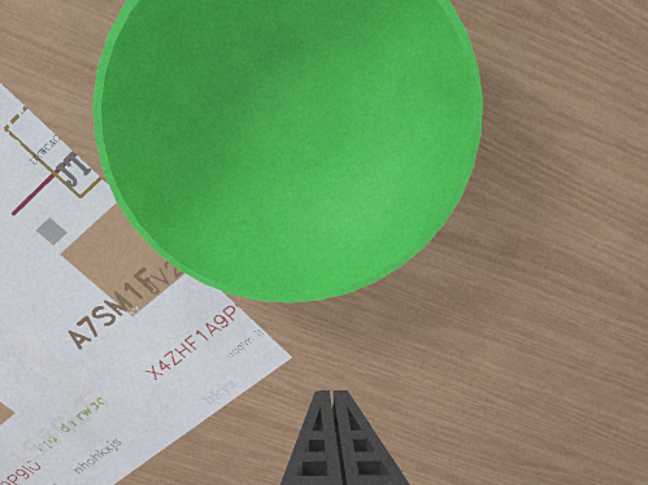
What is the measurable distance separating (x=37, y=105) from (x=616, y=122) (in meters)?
0.256

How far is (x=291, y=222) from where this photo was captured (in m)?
0.274

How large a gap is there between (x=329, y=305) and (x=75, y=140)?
0.145 meters

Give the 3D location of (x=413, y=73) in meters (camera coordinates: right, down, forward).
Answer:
(0.036, -0.068, 0.245)

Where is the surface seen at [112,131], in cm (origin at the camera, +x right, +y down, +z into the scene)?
(-8.1, -4.2, 22.4)

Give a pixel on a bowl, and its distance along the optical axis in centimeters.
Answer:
(287, 116), 26.1 centimeters

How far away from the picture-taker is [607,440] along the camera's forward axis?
0.359 m

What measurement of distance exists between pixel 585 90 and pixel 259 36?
143 mm

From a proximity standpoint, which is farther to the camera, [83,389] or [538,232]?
[83,389]

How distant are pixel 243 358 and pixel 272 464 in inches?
3.13

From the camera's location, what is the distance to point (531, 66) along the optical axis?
263mm

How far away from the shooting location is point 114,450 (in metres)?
0.341

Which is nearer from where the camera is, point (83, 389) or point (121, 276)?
point (121, 276)

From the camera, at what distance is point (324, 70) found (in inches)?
9.98

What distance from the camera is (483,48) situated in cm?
25.8

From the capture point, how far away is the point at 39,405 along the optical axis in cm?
32.3

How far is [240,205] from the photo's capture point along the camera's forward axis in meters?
0.271
